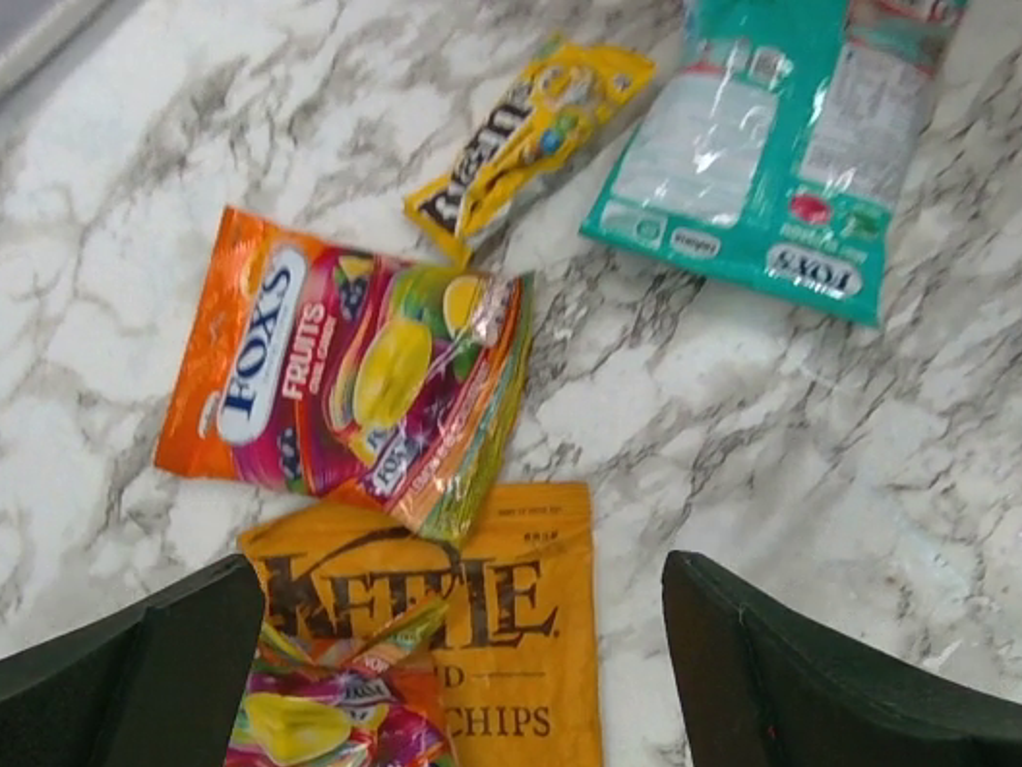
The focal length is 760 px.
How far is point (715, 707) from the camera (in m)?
0.118
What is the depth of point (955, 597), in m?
0.331
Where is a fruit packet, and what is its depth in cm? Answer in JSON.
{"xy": [349, 376], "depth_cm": 34.4}
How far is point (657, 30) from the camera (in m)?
0.372
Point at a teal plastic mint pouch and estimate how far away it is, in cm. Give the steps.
Location: (757, 175)
Edge pixels: (663, 91), (909, 160)
Span in pixels = √((909 - 663)² + (160 - 91)²) = 255 px
Physical span ≈ 11.2 cm
Depth = focal length · physical span / span in pixels = 760 · 11.2 / 255 = 33.4 cm
